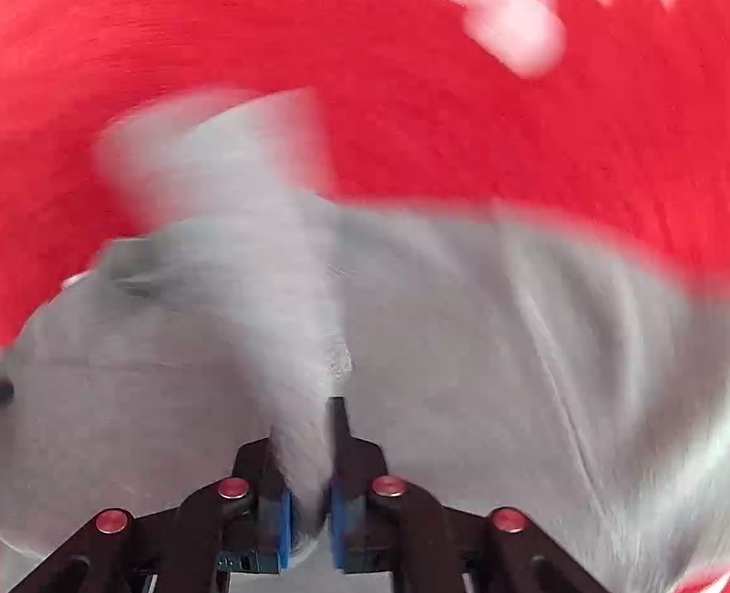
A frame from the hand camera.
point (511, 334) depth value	17.9 centimetres
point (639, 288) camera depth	17.4 centimetres
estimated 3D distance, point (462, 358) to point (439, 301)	3.1 centimetres
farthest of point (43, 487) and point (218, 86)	Point (43, 487)
